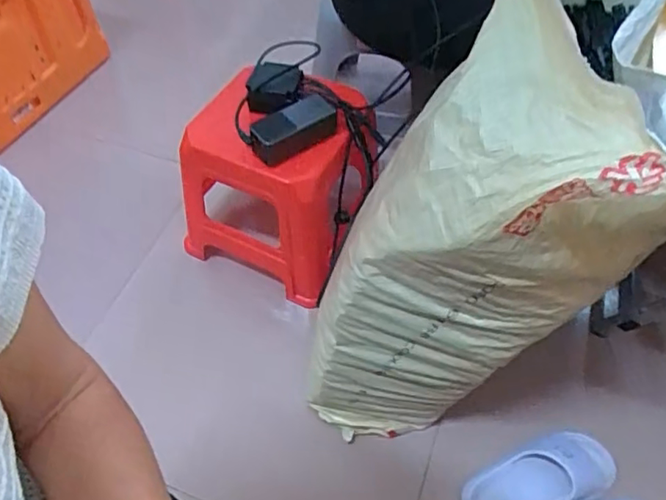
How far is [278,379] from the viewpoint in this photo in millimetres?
1046

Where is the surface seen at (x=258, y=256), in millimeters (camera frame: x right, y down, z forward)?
(-126, 11, 959)

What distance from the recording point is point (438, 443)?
87.4 centimetres

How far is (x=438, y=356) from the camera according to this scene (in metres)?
0.69

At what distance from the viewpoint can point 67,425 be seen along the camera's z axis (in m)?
0.30

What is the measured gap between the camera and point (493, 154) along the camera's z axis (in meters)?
0.49

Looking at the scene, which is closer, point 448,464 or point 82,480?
point 82,480

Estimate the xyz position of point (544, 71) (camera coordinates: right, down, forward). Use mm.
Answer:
(182, -154, 509)

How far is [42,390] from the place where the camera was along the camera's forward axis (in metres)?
0.30

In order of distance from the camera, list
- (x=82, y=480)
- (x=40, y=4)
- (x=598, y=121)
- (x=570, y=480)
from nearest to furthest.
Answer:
1. (x=82, y=480)
2. (x=598, y=121)
3. (x=570, y=480)
4. (x=40, y=4)

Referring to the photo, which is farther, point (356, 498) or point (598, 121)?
point (356, 498)

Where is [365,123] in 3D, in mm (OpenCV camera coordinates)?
(49, -195, 891)

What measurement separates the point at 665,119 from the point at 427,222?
0.809ft

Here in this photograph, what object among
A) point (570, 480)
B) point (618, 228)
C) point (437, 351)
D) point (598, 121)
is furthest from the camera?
point (570, 480)

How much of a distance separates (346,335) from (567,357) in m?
0.50

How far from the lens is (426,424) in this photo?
0.89m

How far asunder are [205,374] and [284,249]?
0.36m

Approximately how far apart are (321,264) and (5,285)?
2.275 feet

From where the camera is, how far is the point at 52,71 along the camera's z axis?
1122mm

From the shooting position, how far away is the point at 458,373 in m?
0.71

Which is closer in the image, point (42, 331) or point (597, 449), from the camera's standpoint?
point (42, 331)

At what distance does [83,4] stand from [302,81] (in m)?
0.51

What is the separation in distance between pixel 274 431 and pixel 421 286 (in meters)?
0.57
